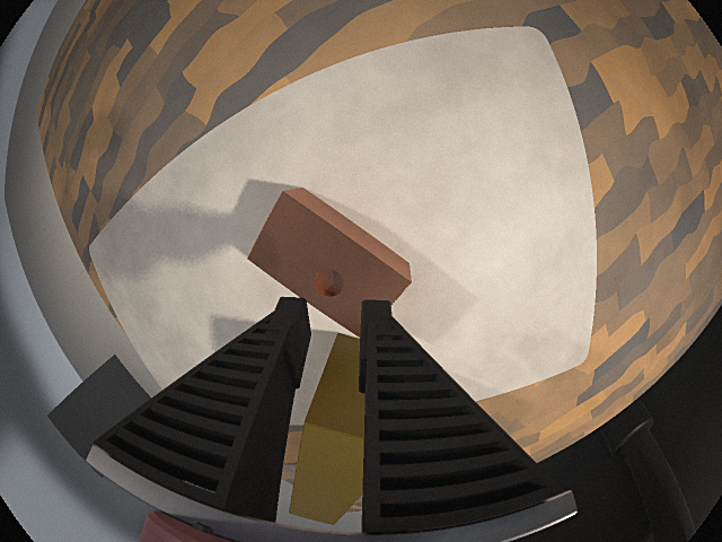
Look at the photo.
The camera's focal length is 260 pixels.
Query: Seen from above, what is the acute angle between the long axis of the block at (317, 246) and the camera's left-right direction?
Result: About 35 degrees.
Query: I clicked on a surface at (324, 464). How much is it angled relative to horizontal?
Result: About 0 degrees.
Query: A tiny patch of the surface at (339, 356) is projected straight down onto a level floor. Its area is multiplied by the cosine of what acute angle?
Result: About 90 degrees.
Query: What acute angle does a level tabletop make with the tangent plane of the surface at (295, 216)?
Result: About 0 degrees.
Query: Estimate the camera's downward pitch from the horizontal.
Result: About 68 degrees.
